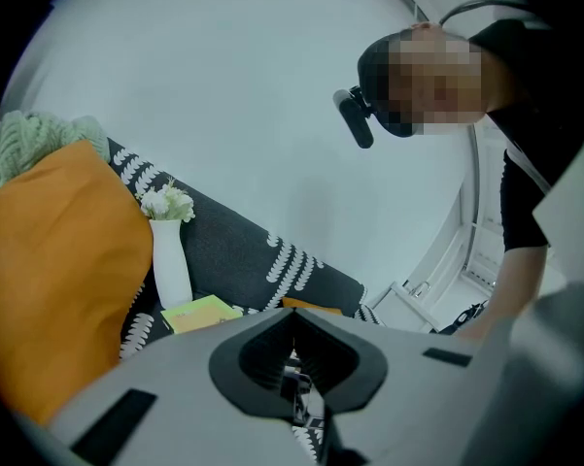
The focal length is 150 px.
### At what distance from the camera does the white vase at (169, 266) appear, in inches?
Depth: 11.8 inches.

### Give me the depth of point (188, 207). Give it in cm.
Maybe 32.7 centimetres.

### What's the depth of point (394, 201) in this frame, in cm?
Roughly 74.8 centimetres from the viewpoint.

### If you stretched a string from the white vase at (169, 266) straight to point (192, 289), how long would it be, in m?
roughly 0.187 metres

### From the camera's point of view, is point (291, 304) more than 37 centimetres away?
Yes

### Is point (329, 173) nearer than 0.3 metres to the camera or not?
No

